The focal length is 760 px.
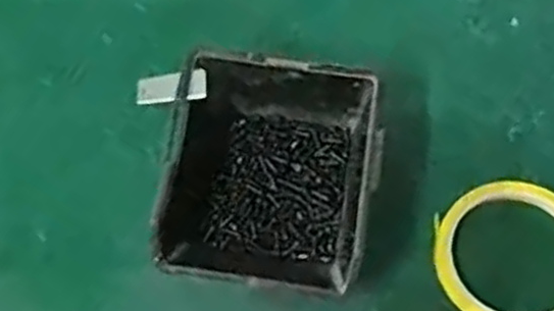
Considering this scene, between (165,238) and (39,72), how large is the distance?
161mm

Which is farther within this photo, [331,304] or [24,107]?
[24,107]

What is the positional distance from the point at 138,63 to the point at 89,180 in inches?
3.43

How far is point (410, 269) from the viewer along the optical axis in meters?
0.47

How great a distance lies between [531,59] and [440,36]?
0.208 feet

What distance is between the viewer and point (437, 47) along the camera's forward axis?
0.52 m

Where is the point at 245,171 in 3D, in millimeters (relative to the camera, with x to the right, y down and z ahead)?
(-20, 10, 476)

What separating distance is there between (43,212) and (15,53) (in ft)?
0.39

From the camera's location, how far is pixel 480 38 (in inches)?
20.47

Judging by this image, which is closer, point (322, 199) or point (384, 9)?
point (322, 199)

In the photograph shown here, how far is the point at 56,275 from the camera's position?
0.47 metres

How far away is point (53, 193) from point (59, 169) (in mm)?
16

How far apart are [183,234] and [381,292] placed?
0.13 m

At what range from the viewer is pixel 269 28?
0.51 meters

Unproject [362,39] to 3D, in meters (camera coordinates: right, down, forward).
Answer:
(0.058, -0.079, 0.513)

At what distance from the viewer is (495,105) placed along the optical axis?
0.50 metres

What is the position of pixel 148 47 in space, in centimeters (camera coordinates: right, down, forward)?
(-8.8, -7.4, 51.7)

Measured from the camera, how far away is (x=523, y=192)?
0.47m

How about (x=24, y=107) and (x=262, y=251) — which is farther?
(x=24, y=107)

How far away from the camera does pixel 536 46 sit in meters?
0.52

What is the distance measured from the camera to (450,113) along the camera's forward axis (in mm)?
502
